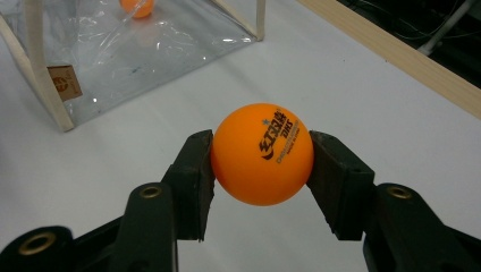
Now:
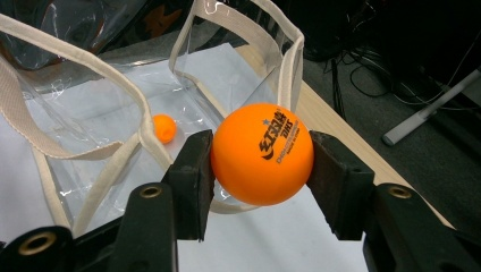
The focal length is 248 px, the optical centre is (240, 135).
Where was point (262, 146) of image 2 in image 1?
moved
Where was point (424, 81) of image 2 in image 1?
[426, 15]
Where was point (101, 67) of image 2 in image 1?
out of view
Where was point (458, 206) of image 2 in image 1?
hidden
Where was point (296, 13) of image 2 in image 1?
out of view
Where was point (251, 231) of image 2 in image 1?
[244, 83]
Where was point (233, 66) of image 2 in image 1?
out of view
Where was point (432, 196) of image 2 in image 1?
hidden
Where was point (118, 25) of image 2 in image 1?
out of view
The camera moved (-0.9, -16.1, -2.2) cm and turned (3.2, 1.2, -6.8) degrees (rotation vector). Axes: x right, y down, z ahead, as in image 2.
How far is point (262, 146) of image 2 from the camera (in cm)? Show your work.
Match in image 1: it moved, so can't triangulate
Depth by eye: about 8.0 cm
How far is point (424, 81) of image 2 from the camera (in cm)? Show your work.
Match in image 1: (426, 15)
Lens distortion: small
With the camera's turn undone = (426, 15) rotated by (-3.2, -1.2, 6.8) degrees = (426, 55)
Disparity in y = 55 - 81 = -26 px
Pixels from centre = 55 - 135 = -80 px
Depth = (focal length * move down - pixels from centre * move ahead) / disparity = (248 * (-16.1) - (-80) * (-2.2)) / (-26) = (-3992.8 - 176) / (-26) = -4168.8 / (-26) = 160.3 cm
